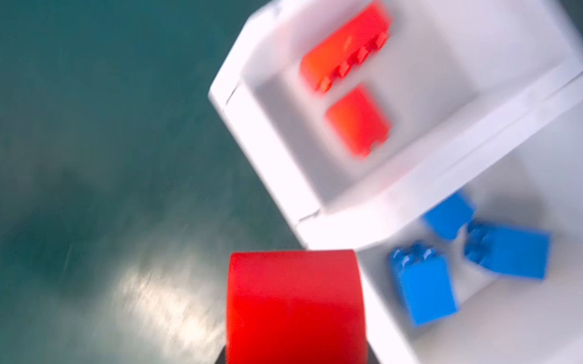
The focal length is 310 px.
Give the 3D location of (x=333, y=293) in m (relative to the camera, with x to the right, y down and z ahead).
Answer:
(0.010, 0.024, 0.072)

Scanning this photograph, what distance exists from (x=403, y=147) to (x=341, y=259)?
7.44 inches

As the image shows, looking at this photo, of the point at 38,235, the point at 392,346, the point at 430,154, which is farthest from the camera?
the point at 38,235

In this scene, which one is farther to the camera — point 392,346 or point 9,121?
point 9,121

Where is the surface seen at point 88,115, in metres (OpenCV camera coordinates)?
(-0.159, -0.048, 0.242)

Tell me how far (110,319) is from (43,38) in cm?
21.2

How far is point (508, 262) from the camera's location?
0.722ft

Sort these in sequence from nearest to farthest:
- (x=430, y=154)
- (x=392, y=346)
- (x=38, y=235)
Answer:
(x=430, y=154) < (x=392, y=346) < (x=38, y=235)

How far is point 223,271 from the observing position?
0.244 m

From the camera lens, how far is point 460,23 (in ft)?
0.792

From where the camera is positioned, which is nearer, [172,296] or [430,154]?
[430,154]

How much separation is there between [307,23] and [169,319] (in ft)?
0.736

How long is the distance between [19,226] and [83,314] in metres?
0.081

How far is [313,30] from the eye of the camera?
202 mm

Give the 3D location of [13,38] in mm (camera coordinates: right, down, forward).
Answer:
(-218, -104, 241)

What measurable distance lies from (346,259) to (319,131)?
17.5 cm

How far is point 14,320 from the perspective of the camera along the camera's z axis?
0.238m

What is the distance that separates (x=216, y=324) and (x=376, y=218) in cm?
15.5

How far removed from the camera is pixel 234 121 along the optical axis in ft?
0.696

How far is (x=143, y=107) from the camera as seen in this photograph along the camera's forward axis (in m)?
0.244

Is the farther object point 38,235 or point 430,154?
point 38,235

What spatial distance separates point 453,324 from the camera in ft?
0.777

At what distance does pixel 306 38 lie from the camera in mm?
209
